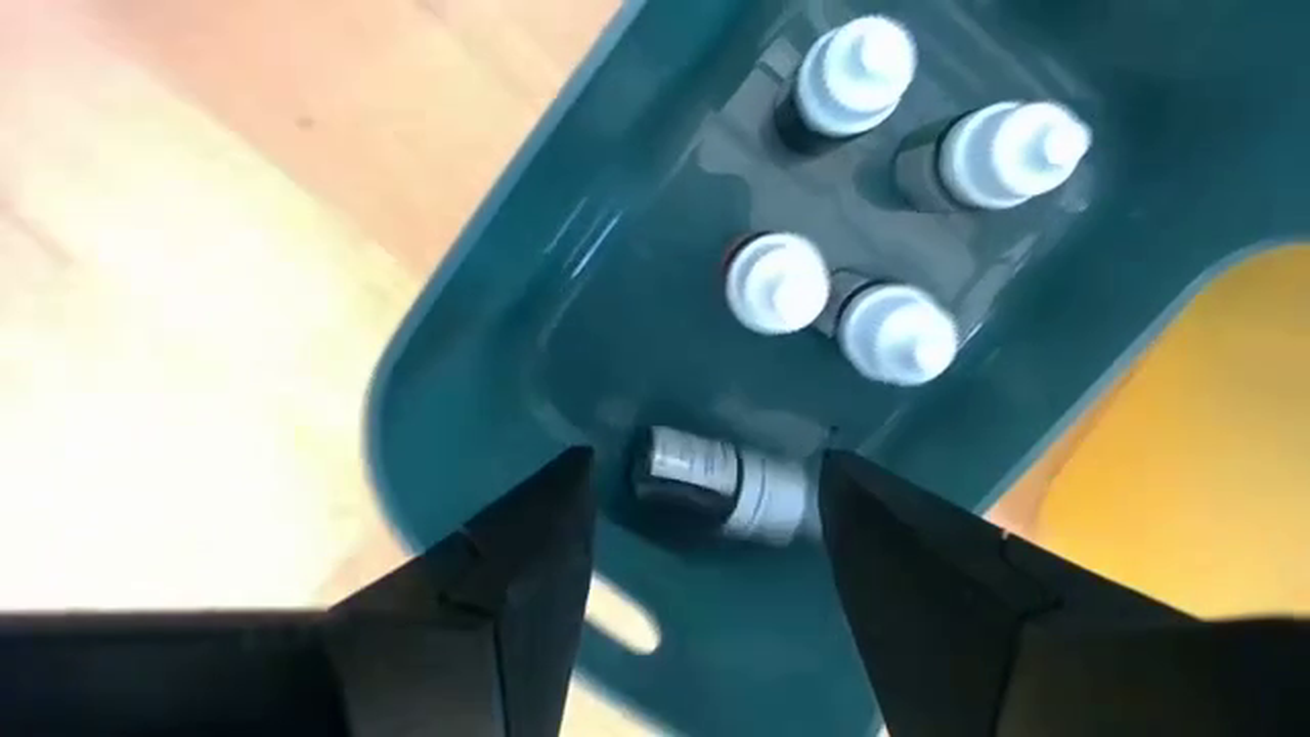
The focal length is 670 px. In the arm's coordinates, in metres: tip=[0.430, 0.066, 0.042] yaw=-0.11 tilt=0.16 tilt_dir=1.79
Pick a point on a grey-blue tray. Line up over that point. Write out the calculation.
Grey-blue tray: at (512, 349)
Spot straight below the gripper: (706, 399)
Gap right in the image ≈ -0.044 m
Gap up in the image ≈ 0.013 m
Image right, in the arm's axes = (cos(yaw), sin(yaw)) = (cos(-0.11), sin(-0.11)) = (0.994, -0.110)
Image up, in the arm's axes = (-sin(yaw), cos(yaw)) = (0.110, 0.994)
Move = gap right · image right + gap up · image up = -0.044 · (0.994, -0.110) + 0.013 · (0.110, 0.994) = (-0.042, 0.018) m
New position = tip + move = (0.430, 0.066) + (-0.042, 0.018) = (0.388, 0.084) m
Distance to move = √((-0.042)² + 0.018²) = 0.046 m
Lined up before the move (within 0.02 m)? 0.046 ≥ 0.02, so no
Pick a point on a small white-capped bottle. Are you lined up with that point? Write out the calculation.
Small white-capped bottle: at (721, 492)
Spot straight below the gripper: (706, 399)
Gap right in the image ≈ 0.003 m
Gap up in the image ≈ -0.018 m
Image right, in the arm's axes = (cos(yaw), sin(yaw)) = (cos(-0.11), sin(-0.11)) = (0.994, -0.110)
Image up, in the arm's axes = (-sin(yaw), cos(yaw)) = (0.110, 0.994)
Move = gap right · image right + gap up · image up = 0.003 · (0.994, -0.110) + (-0.018) · (0.110, 0.994) = (0.001, -0.018) m
New position = tip + move = (0.430, 0.066) + (0.001, -0.018) = (0.431, 0.048) m
Distance to move = √(0.001² + (-0.018)²) = 0.018 m
Lined up (within 0.02 m)? 0.018 < 0.02, so yes
